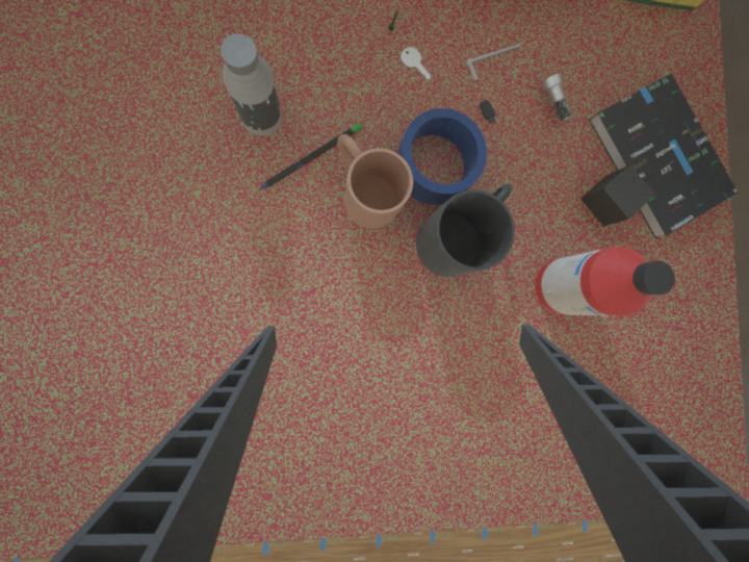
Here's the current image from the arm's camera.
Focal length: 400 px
1. The key seen at (413, 61) on the left side of the tool? Answer yes or no.
no
2. The mug seen at (467, 233) on the left side of the tool? Answer yes or no.
no
3. The bottle seen at (251, 85) on the left side of the tool? Answer yes or no.
yes
4. The bottle seen at (602, 282) on the left side of the tool? Answer yes or no.
no
5. The pen on the left side of the tool? Answer yes or no.
yes
6. The plug on the left side of the tool? Answer yes or no.
no
